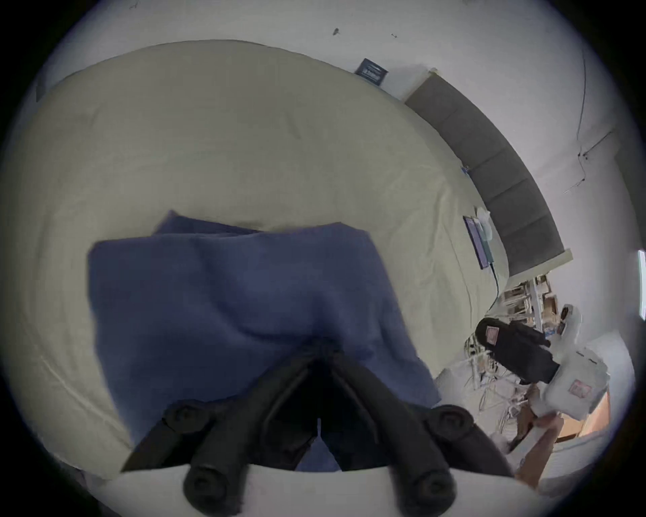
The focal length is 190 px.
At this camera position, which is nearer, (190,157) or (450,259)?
(190,157)

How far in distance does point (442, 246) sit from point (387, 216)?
0.478 feet

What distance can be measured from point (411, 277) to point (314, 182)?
16.2 cm

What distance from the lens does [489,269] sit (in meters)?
0.44

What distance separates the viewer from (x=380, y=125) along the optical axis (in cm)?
37.5

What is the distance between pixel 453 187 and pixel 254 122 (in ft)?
1.82

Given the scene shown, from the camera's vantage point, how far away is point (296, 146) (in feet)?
0.67

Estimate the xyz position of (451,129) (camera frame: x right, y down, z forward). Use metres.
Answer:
(0.613, -0.623, 0.637)

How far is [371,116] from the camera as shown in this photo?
0.37 meters

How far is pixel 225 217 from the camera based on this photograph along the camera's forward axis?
0.444 ft

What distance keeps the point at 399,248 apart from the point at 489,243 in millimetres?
539

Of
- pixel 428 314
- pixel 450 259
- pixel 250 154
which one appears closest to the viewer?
pixel 250 154

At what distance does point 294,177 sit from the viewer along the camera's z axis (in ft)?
0.60

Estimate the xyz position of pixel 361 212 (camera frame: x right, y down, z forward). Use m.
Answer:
(0.044, -0.055, 0.215)

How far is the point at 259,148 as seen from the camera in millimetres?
175

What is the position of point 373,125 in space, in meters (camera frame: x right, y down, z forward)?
(0.115, -0.306, 0.356)

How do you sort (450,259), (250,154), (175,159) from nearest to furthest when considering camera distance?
1. (175,159)
2. (250,154)
3. (450,259)

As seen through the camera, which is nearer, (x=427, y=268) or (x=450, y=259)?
(x=427, y=268)

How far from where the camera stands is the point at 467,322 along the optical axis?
27.0 cm

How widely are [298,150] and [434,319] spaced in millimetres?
277

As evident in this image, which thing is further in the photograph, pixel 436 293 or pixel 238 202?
pixel 436 293

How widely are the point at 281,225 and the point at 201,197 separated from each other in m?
0.07

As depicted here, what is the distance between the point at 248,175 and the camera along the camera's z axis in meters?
0.16
